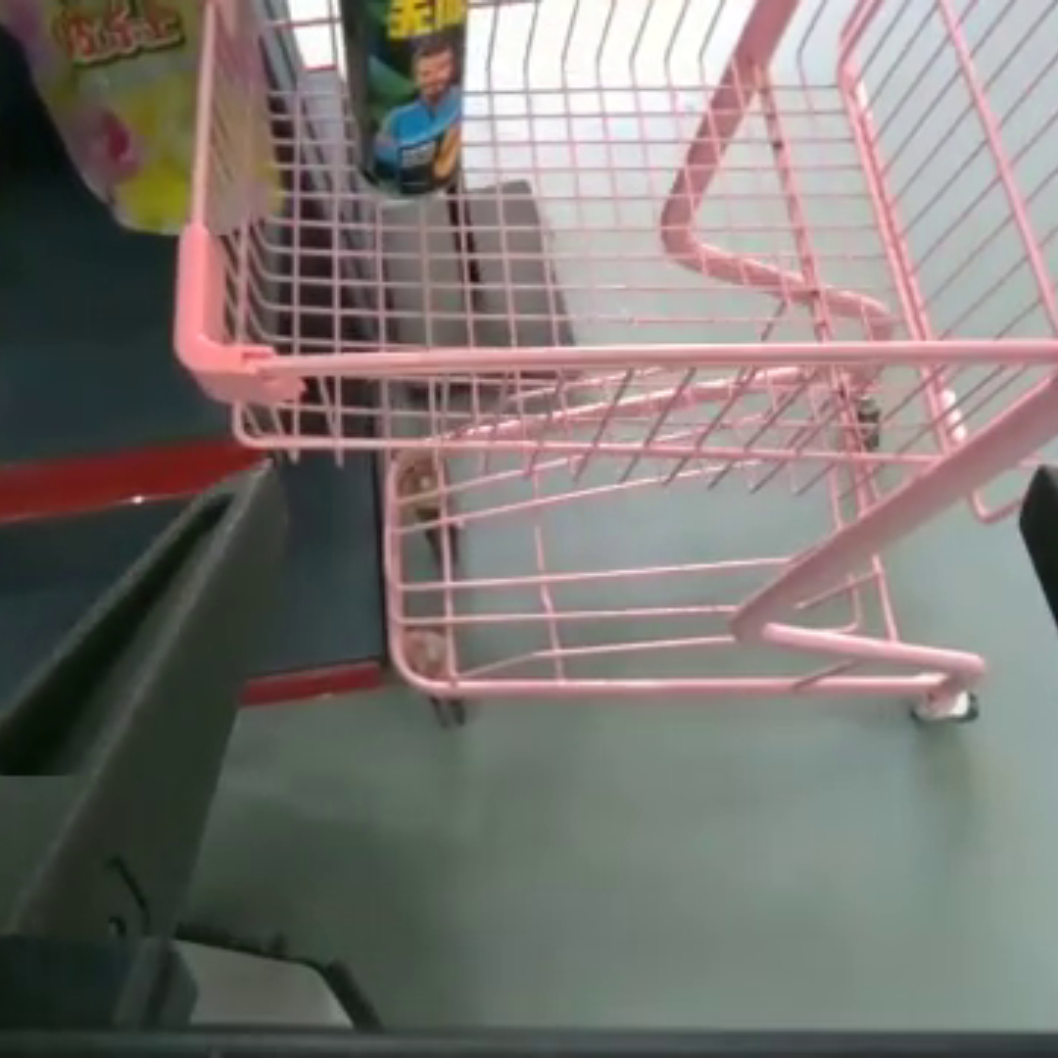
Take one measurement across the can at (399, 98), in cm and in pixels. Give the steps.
True size: about 6.2 cm
Opposite edges: (351, 98), (462, 98)
Apparent size = 462 - 351 = 111 px
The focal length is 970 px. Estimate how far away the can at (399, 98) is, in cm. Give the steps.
Depth = focal length * true size / apparent size = 970 * 6.2 / 111 = 54.2 cm
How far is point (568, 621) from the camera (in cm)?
112.9
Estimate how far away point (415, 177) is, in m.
0.586
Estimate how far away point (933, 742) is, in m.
1.118
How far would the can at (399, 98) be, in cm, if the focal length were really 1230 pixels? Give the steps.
Depth = focal length * true size / apparent size = 1230 * 6.2 / 111 = 68.7 cm
